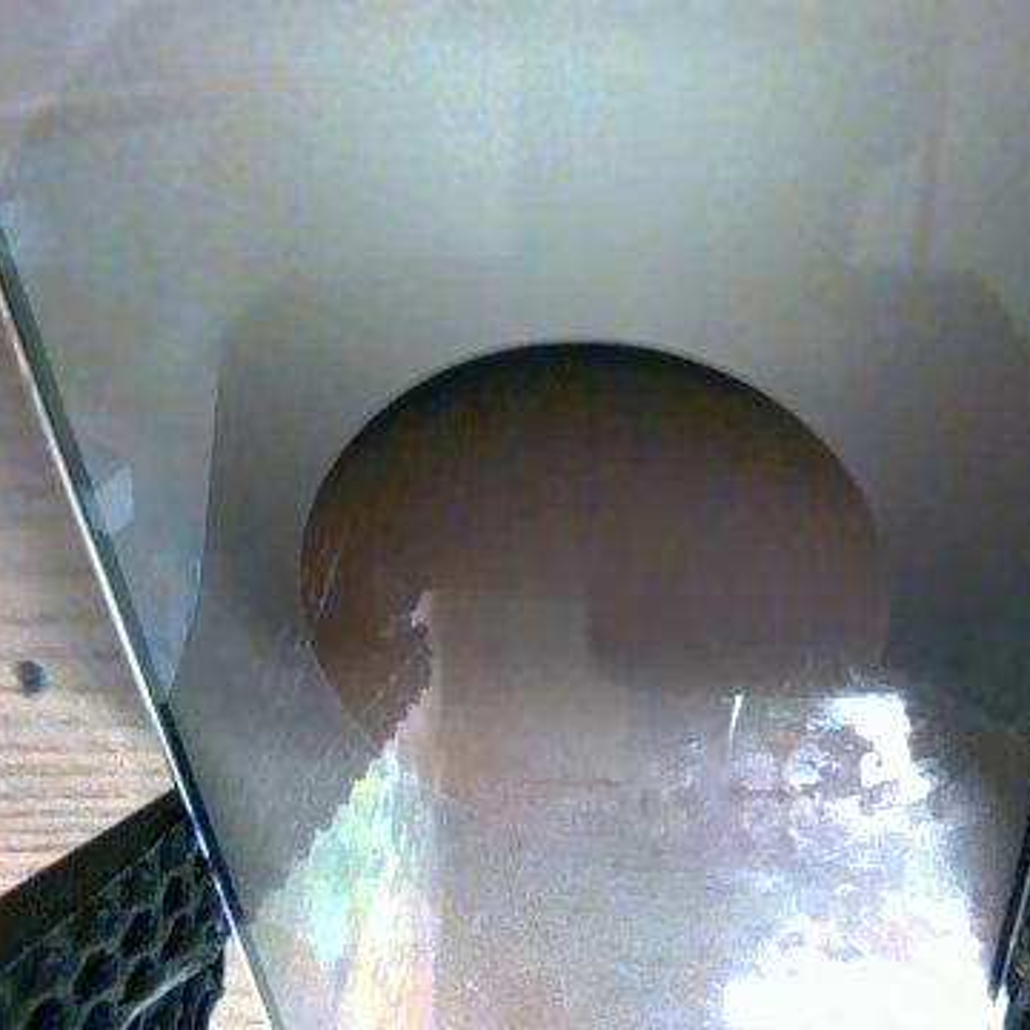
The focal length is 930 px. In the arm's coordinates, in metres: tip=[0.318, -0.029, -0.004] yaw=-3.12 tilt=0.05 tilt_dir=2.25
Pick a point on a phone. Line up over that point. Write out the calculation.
Phone: pixel (593, 327)
Spot straight below the gripper: (613, 820)
Gap right in the image: about -0.002 m
Gap up in the image: about 0.053 m
Image right, in the arm's axes = (cos(yaw), sin(yaw)) = (cos(-3.12), sin(-3.12)) = (-1.000, -0.022)
Image up, in the arm's axes = (-sin(yaw), cos(yaw)) = (0.022, -1.000)
Move = gap right * image right + gap up * image up = -0.002 * (-1.000, -0.022) + 0.053 * (0.022, -1.000) = (0.003, -0.053) m
New position = tip + move = (0.318, -0.029) + (0.003, -0.053) = (0.321, -0.082) m
Length of the move = sqrt(0.003^2 + (-0.053)^2) = 0.053 m
Lined up before moving (within 0.02 m)? 0.053 >= 0.02, so no
